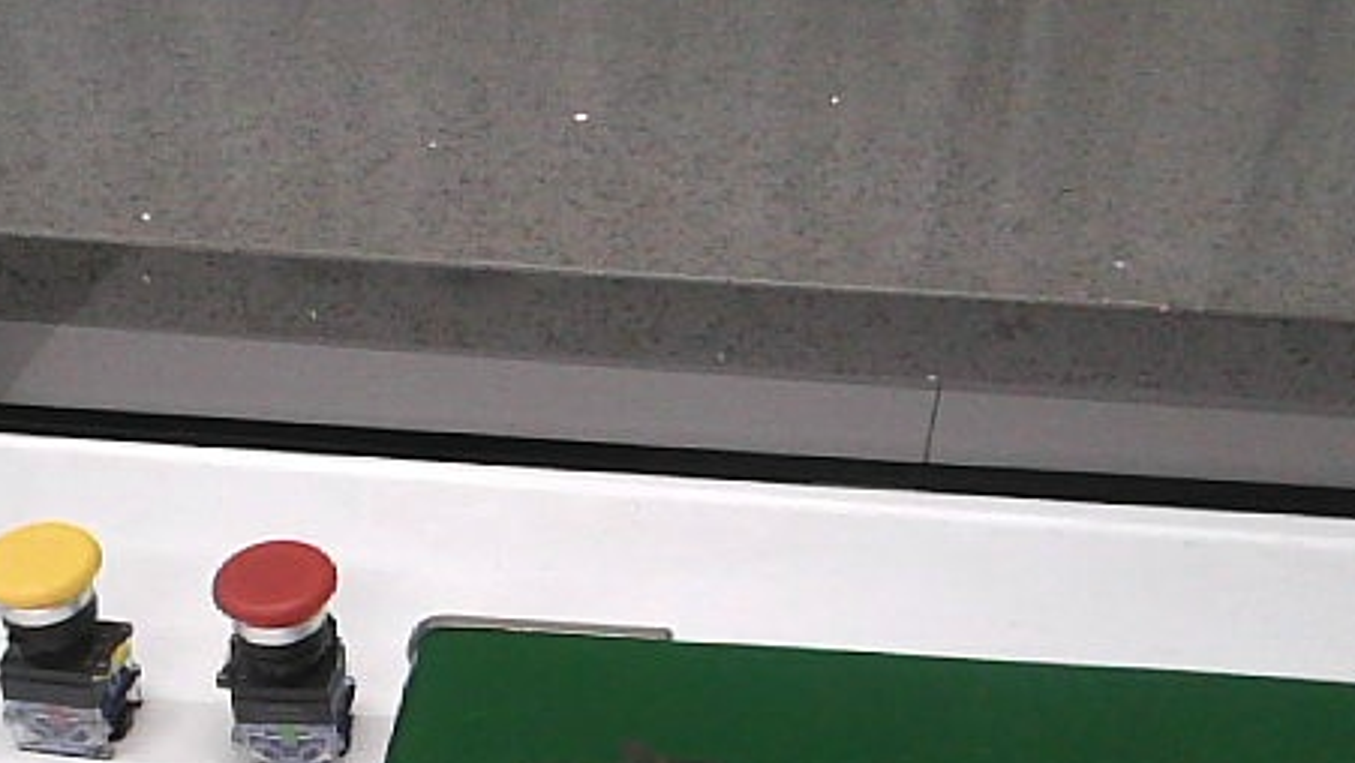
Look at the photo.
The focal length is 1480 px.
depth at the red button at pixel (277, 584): 46.1 cm
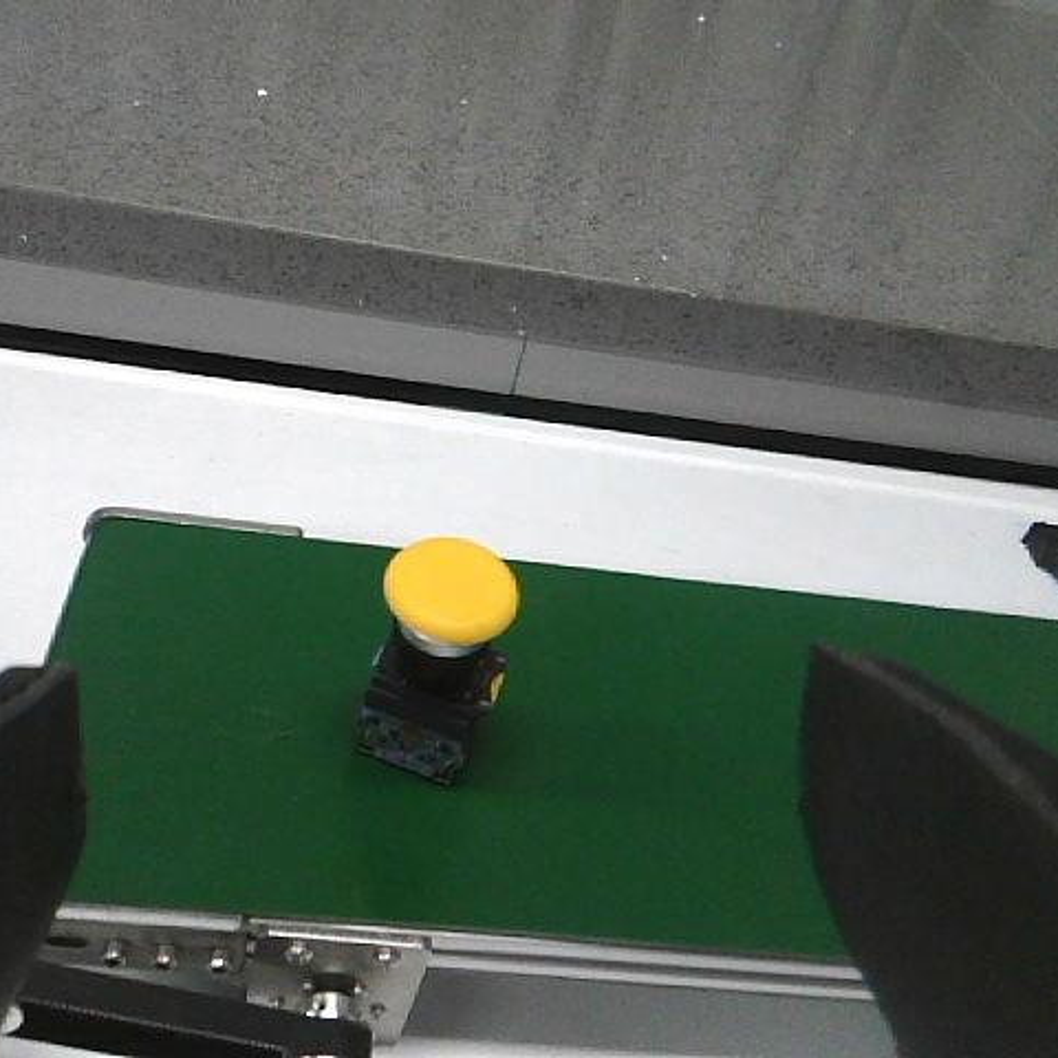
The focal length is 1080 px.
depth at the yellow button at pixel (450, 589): 29.9 cm
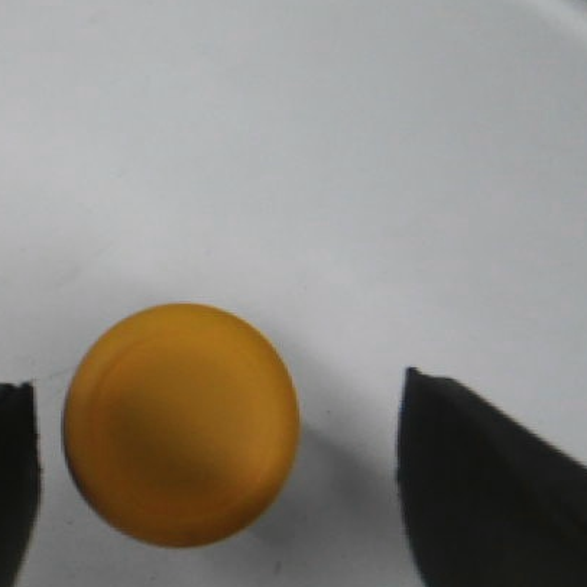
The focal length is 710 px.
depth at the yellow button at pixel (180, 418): 11.4 cm
